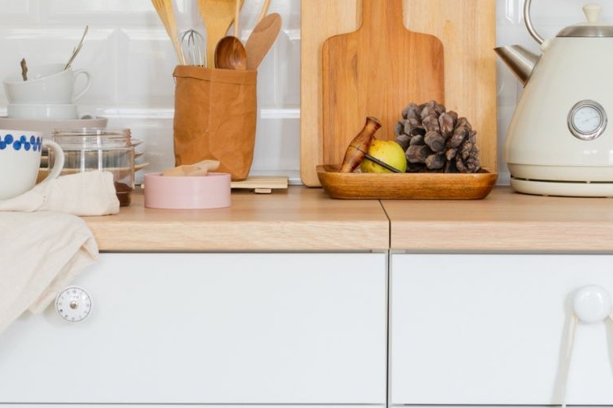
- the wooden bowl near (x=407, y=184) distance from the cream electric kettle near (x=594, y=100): 0.22 metres.
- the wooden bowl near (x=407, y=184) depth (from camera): 1.91 metres.
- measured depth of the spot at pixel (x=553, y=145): 1.93 metres.
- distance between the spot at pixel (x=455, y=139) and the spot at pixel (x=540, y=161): 0.10 metres.
